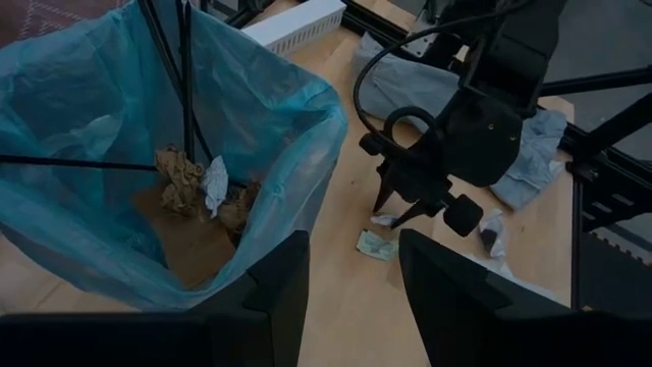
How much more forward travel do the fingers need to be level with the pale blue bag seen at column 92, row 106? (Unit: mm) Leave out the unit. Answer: 155
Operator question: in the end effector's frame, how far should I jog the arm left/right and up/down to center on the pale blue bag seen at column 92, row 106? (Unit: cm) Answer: left 18.9 and up 2.8
